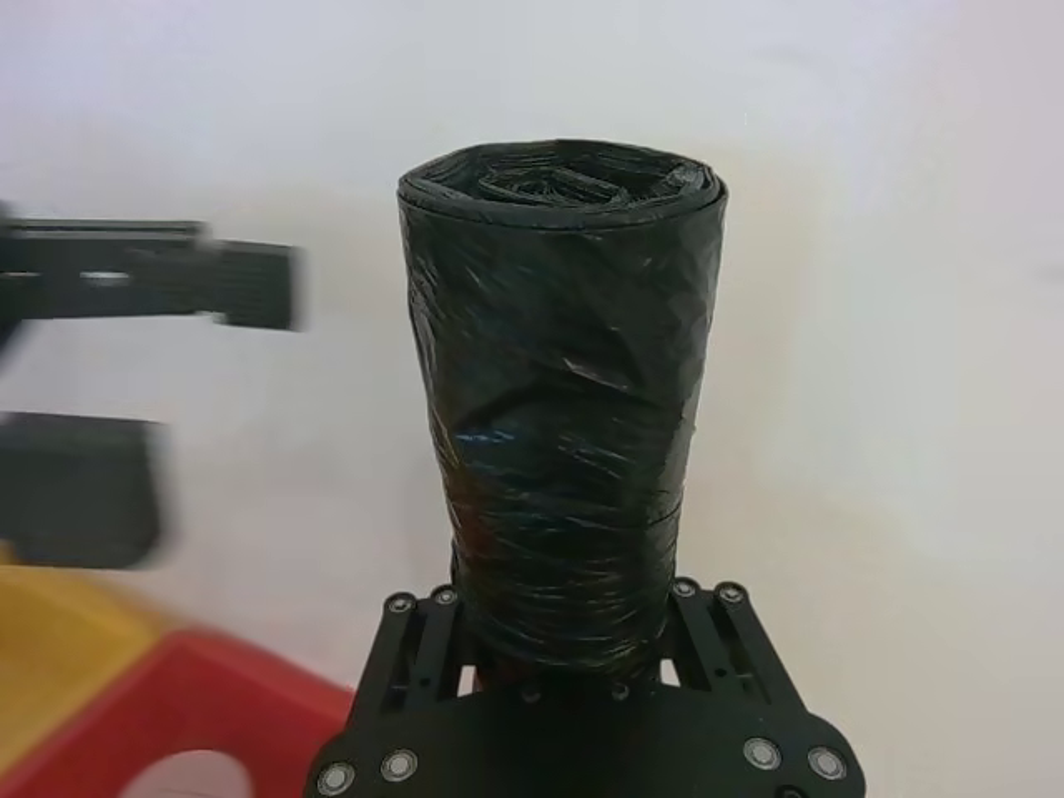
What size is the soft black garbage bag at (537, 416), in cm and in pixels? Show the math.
Actual span: about 9.5 cm
Edge pixels: (510, 660), (568, 142)
Span in the image = sqrt((568 - 510)^2 + (660 - 142)^2) = 521 px
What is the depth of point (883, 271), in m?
0.182
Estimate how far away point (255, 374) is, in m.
0.283
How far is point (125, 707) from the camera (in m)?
0.321
